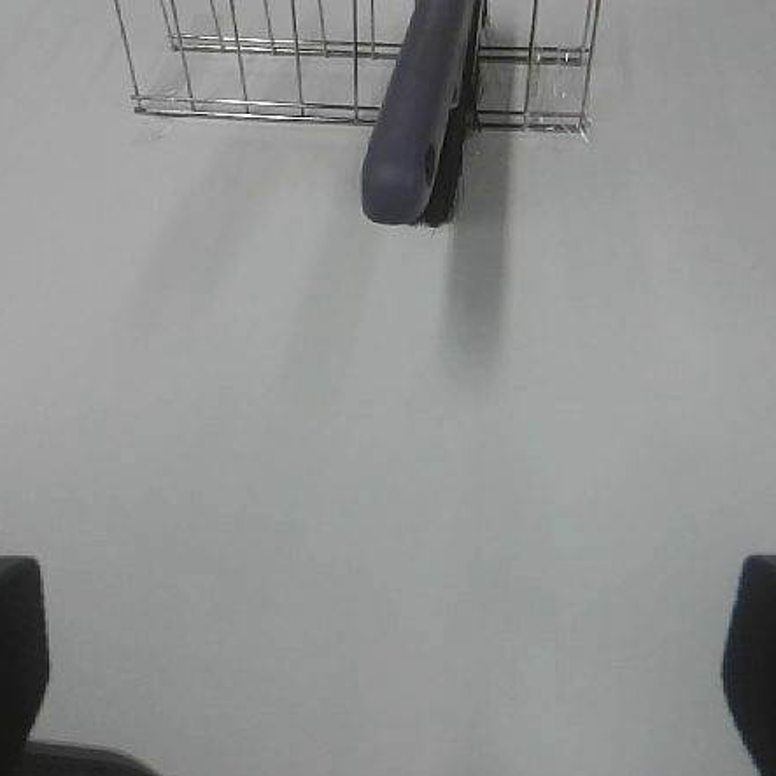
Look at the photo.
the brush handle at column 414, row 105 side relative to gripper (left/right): right
